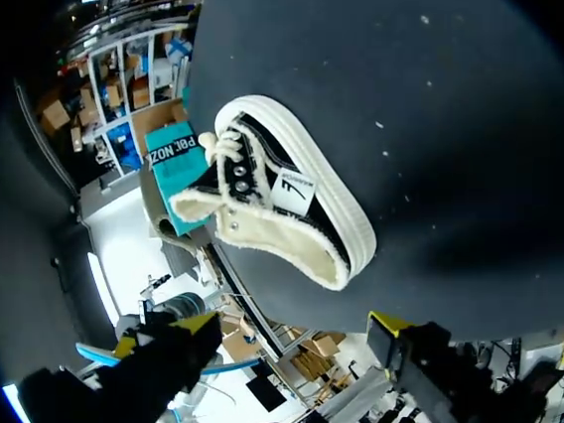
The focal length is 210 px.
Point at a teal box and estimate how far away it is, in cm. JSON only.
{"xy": [175, 158], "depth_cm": 46.5}
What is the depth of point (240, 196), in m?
0.161
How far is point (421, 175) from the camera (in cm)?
12.6
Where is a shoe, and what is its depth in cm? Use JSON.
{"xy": [276, 196], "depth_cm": 17.3}
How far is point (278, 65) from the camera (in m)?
0.172
